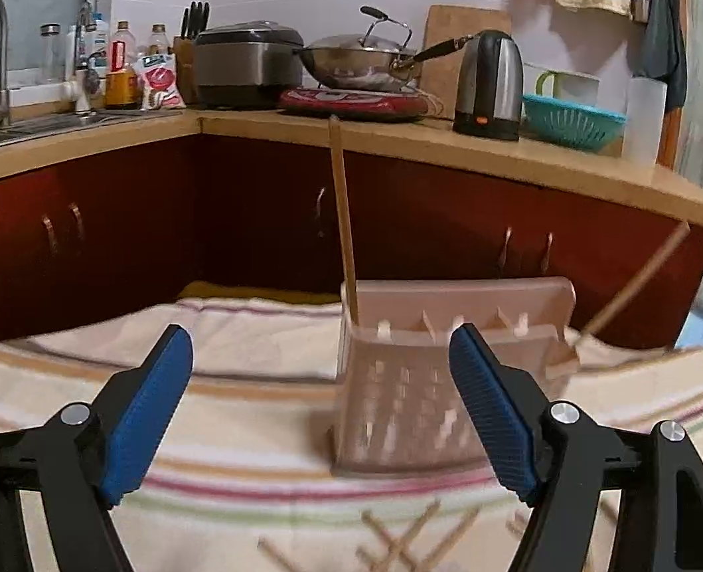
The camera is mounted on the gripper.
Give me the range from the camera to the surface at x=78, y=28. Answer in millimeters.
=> 825 mm
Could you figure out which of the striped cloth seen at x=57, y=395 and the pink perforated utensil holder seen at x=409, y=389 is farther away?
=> The striped cloth
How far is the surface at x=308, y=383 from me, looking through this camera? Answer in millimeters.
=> 406 mm
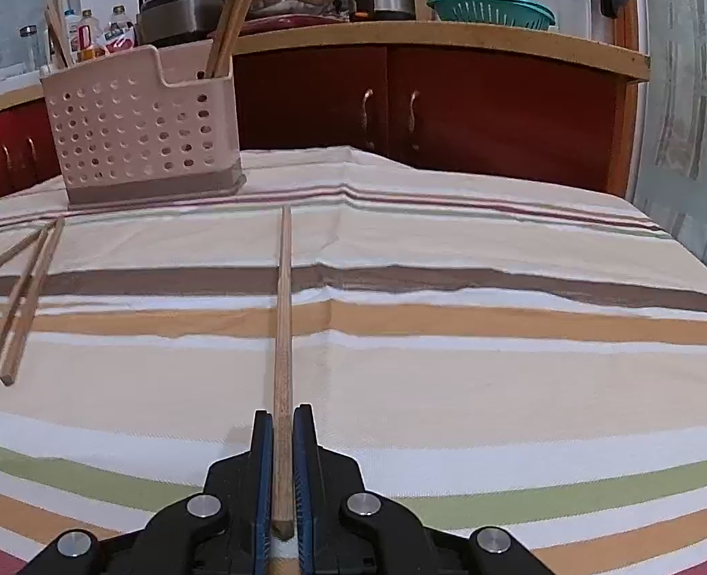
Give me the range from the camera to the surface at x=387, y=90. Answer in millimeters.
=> 653 mm
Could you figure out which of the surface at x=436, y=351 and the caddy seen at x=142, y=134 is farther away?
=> The caddy seen at x=142, y=134
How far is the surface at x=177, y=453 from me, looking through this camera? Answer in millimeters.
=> 121 mm
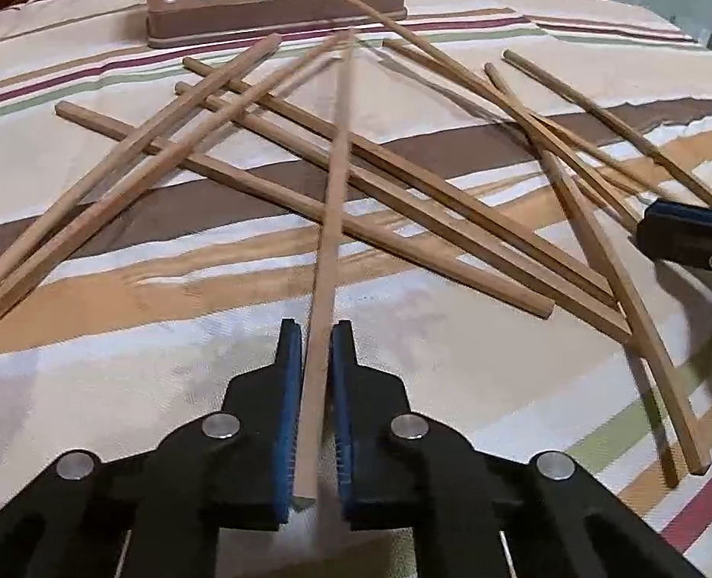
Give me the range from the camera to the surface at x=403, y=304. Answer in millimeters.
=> 148 mm
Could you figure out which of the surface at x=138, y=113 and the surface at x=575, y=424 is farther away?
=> The surface at x=138, y=113
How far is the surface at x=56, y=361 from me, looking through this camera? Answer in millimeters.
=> 120 mm
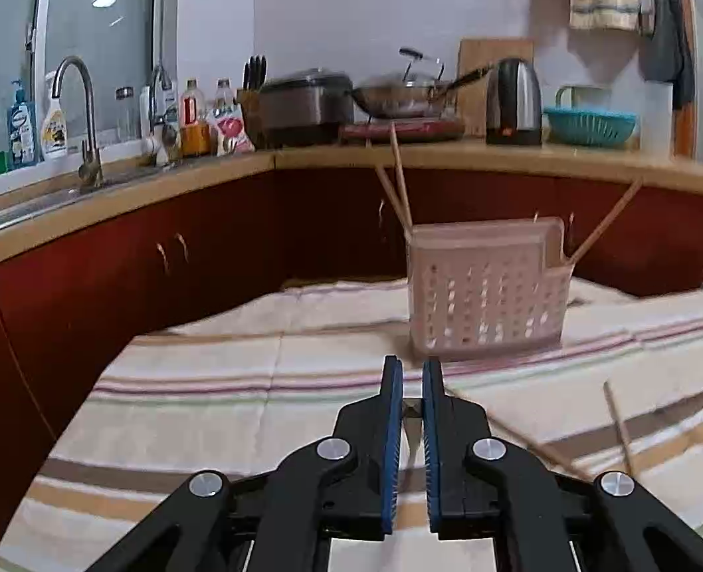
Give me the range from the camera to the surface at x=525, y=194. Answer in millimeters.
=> 786 mm
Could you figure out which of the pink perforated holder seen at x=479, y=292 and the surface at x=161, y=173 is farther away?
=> The surface at x=161, y=173
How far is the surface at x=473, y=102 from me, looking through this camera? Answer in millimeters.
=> 1203 mm
